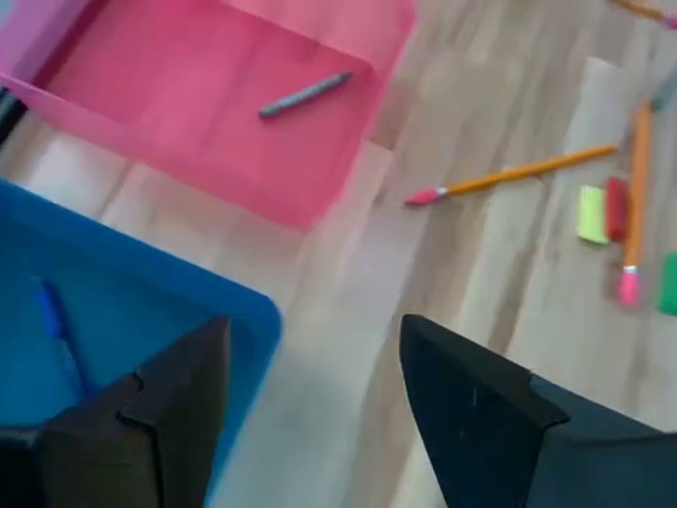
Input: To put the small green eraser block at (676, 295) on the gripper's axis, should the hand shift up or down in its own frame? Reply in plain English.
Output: To aim directly at the small green eraser block at (676, 295), the end effector must shift, in its own frame, down.
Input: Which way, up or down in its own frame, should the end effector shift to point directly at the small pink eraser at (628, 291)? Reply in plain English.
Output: To aim directly at the small pink eraser at (628, 291), the end effector must shift, in its own frame, down.
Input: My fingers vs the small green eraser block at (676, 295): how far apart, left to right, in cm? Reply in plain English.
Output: The side-to-side move that centers the gripper on the small green eraser block at (676, 295) is 29.2 cm right.
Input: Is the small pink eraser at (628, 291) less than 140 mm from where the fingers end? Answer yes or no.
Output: No.
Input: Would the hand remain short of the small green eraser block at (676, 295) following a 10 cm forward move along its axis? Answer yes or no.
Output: Yes.
